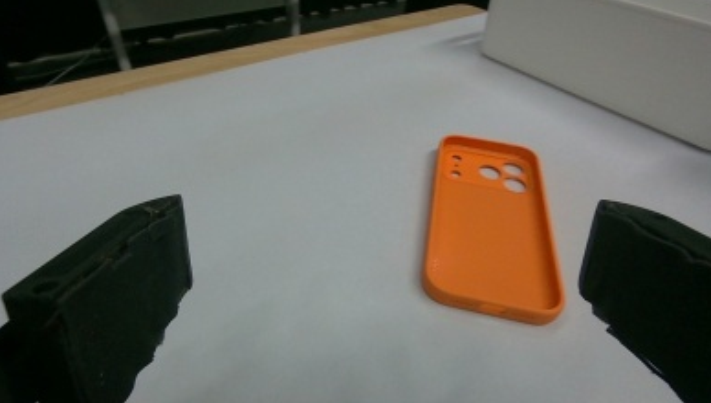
In camera coordinates, the case at 493,226 has a depth of 0.262 m.
The point at 310,336 appears at a camera distance of 0.198 m.
The point at 110,8 is at a depth of 1.400 m.
The camera sees the point at 530,330 at a depth of 0.208 m.
Taking depth into account, the case at 493,226 and the point at 629,160 are 0.163 m apart.
The point at 110,8 and the point at 530,330 are 1.717 m apart.
